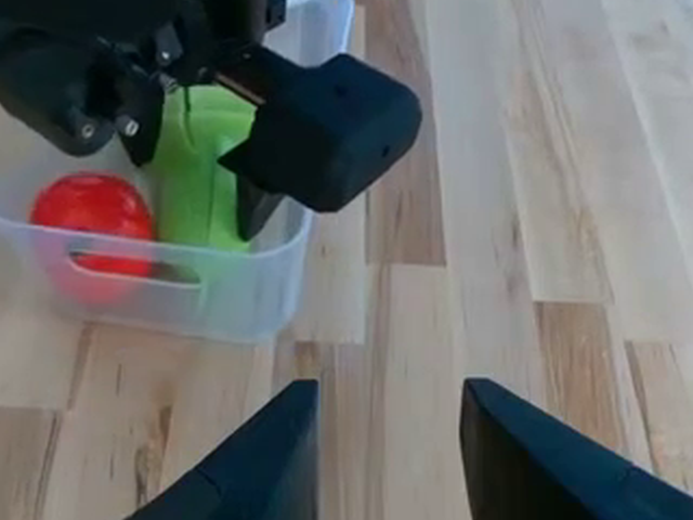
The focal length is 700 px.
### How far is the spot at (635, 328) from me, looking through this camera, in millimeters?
The camera is 362mm from the spot at (635, 328).

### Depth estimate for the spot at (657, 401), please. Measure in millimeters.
It's about 337mm away.

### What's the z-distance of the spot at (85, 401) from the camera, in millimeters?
Maybe 314mm.

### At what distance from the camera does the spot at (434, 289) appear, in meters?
About 0.366m from the camera.

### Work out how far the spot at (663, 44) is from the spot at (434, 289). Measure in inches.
approx 11.2in

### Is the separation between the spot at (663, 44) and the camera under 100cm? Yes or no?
Yes.

